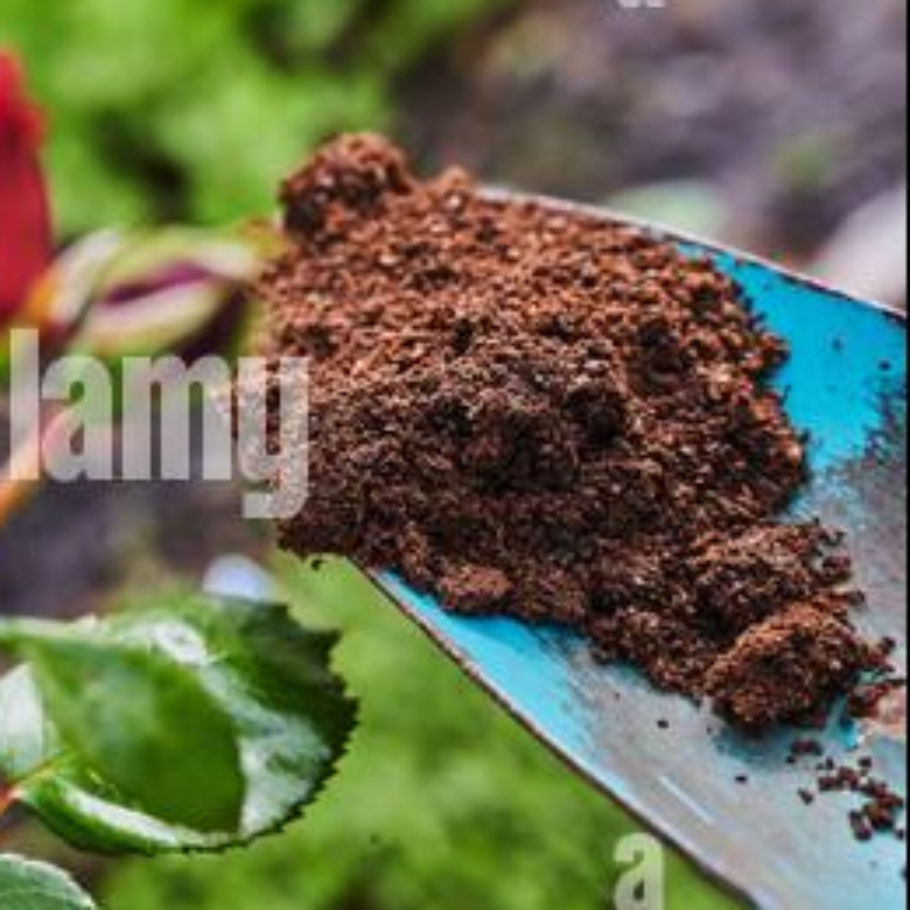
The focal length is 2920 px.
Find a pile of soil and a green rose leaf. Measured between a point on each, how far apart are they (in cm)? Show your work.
Pile of soil: at (558, 432), depth ≈ 40.7 cm
Green rose leaf: at (243, 687), depth ≈ 36.0 cm
Difference across the image ≈ 5.6 cm
Depth difference = 40.7 - 36.0 = 4.7 cm
Distance = √(difference across the image² + depth difference²) = √(5.6² + 4.7²) = 7.3 cm
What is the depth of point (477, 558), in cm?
39.9
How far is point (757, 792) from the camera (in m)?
0.39
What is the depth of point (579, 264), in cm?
42.5
